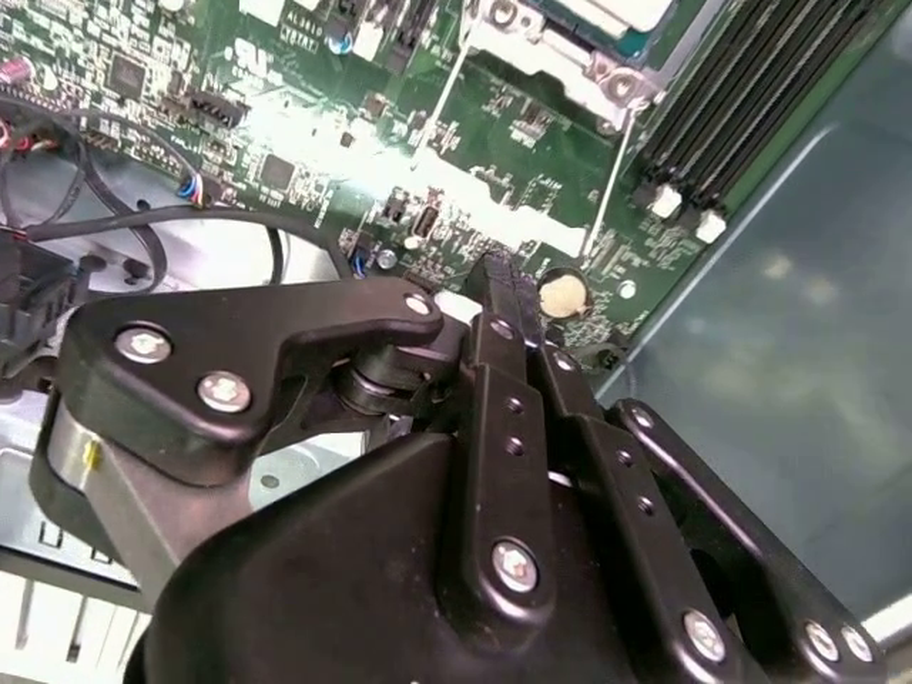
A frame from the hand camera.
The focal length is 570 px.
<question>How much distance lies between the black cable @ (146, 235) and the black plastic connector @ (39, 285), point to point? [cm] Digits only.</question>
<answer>4.9</answer>
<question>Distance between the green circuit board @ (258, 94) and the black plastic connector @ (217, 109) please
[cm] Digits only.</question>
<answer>1.5</answer>
